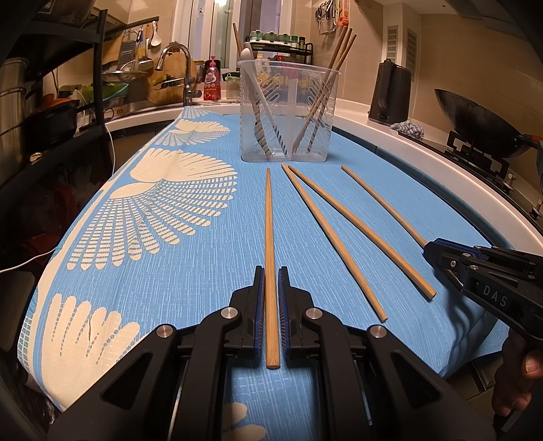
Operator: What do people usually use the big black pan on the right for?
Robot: Cooking or stir-frying food
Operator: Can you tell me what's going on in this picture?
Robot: A black robot gripper is held over a kitchen counter with a blue patterned covering, where several wooden sticks lie in front of a clear plastic container.
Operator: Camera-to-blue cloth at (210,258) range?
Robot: about 14.1 centimeters
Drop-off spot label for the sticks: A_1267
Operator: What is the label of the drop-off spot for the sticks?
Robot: A_1267
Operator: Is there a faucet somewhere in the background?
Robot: Yes, there is a curved metal faucet at the back.
